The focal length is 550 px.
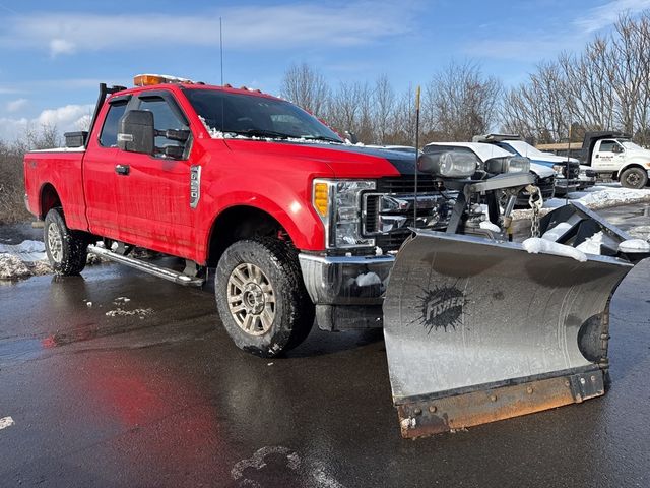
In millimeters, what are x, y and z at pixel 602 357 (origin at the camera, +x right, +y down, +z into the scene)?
(1757, 716, 3482)

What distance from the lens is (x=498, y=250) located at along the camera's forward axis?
2.85 meters

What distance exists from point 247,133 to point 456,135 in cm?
2293

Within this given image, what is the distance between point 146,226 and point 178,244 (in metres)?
0.57

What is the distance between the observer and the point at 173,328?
16.4 feet

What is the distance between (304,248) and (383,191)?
2.20 feet

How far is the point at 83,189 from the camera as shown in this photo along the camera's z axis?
606 cm

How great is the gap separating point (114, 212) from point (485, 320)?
3.93 meters

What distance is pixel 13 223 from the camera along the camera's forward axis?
11.5 metres

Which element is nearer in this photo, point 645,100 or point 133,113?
point 133,113

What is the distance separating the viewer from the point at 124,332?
16.0 ft

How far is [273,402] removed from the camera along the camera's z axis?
345 cm

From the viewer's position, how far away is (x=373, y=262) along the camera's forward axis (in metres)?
3.51

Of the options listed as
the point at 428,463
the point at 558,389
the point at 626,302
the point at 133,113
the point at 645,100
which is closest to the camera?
the point at 428,463

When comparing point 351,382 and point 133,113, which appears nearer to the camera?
point 351,382

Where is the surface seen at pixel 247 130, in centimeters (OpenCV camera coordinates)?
(-66, -96, 466)

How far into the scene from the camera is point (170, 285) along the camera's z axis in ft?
22.2

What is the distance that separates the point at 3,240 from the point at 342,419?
856 cm

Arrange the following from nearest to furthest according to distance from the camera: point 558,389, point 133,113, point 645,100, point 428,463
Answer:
point 428,463, point 558,389, point 133,113, point 645,100

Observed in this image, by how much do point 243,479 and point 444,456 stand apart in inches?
39.4

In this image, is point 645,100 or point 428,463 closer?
point 428,463

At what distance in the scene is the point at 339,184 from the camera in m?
3.54

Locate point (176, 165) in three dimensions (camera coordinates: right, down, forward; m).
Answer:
(-1.23, -0.65, 4.55)
